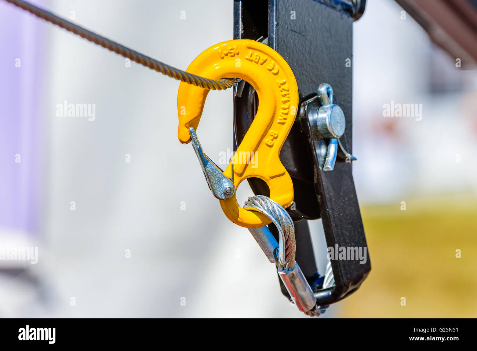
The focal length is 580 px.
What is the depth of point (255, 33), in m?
0.352
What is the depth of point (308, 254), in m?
0.398
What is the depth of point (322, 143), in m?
0.360
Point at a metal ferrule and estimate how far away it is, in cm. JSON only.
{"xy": [298, 288], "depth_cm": 35.1}
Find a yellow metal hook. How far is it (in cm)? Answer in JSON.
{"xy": [263, 122], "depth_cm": 32.3}
